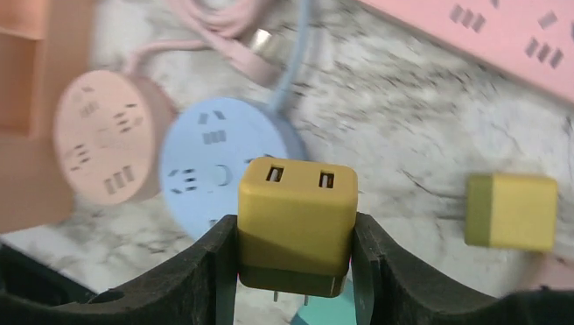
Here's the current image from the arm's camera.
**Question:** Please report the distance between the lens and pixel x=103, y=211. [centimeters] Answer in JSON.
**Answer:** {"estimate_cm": 36.1}

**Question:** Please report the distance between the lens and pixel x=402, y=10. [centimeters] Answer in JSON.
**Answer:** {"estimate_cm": 21.1}

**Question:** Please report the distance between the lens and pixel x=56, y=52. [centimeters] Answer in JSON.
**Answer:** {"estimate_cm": 32.9}

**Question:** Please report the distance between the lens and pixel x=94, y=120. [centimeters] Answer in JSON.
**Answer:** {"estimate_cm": 31.7}

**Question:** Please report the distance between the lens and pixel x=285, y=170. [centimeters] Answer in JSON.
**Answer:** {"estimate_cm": 13.3}

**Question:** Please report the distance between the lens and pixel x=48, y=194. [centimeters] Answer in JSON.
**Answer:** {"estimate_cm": 35.4}

